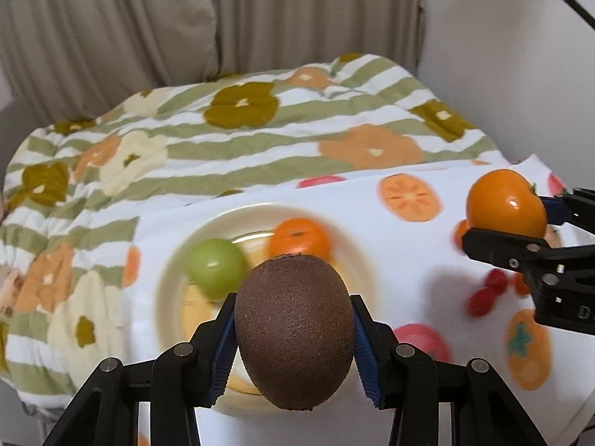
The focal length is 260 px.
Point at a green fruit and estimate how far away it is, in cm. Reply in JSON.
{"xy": [217, 266], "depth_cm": 20.2}
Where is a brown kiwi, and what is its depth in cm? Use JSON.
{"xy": [293, 304], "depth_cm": 8.8}
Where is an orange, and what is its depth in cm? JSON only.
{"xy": [406, 196], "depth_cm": 30.8}
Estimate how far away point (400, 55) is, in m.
1.082
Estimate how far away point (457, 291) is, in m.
0.228
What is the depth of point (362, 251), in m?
0.224
